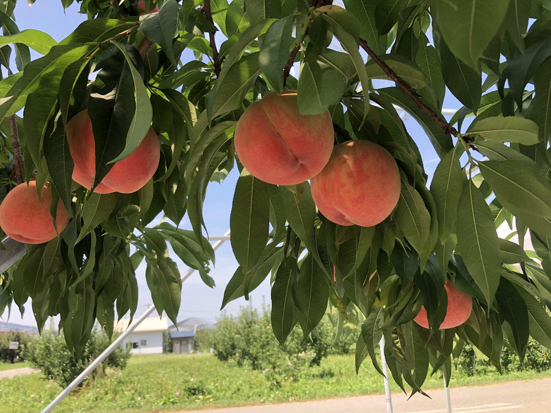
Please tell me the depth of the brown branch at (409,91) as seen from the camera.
about 66.9 centimetres
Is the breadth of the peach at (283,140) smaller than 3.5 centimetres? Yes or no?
no
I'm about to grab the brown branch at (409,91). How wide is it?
about 0.5 centimetres
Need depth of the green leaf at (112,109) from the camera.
about 61.8 centimetres
